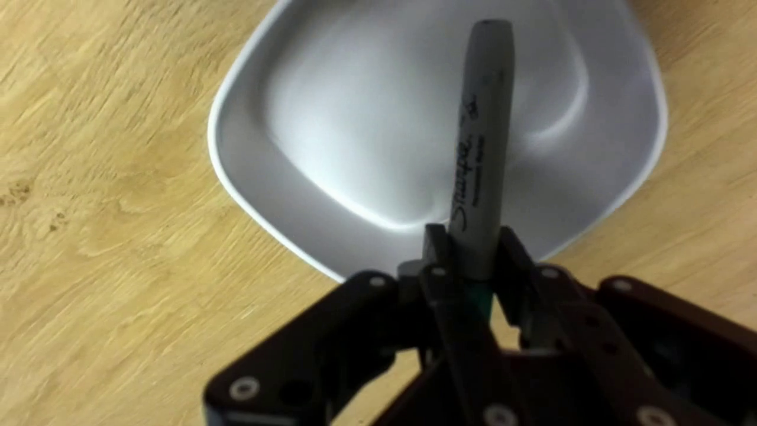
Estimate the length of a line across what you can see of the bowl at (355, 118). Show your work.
Actual size ≈ 19.5 cm
Opposite edges: (207, 140), (665, 140)
Size in the image = 665 − 207 = 458 px
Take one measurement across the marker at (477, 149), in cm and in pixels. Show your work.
Actual size ≈ 1.6 cm
Opposite edges: (457, 147), (505, 152)
Size in the image = √((505 − 457)² + (152 − 147)²) = 48 px
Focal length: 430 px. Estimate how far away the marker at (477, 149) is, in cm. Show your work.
Depth = focal length × actual size / size in the image = 430 × 1.6 / 48 = 14.3 cm
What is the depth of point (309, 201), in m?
0.25
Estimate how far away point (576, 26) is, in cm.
21.7
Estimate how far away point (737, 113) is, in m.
0.27
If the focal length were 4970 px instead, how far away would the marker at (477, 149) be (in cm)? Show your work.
Depth = focal length × actual size / size in the image = 4970 × 1.6 / 48 = 165.7 cm
